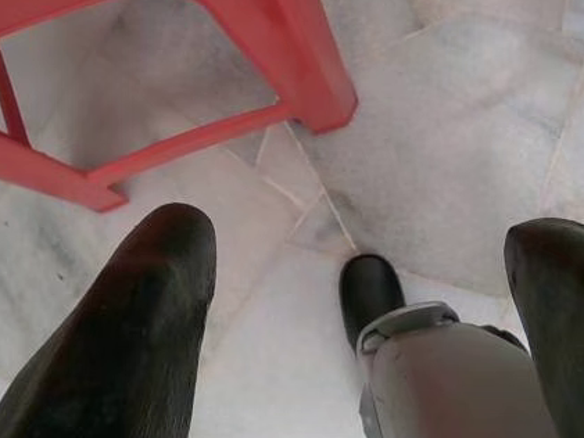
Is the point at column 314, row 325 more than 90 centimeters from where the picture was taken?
no
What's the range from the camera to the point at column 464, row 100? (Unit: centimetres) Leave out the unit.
62.9
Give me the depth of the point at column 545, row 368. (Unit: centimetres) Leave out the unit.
8.8
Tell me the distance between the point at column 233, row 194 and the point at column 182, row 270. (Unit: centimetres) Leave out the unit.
57.1
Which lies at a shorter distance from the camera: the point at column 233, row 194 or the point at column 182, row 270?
point at column 182, row 270
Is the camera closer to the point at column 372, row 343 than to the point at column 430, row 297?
yes
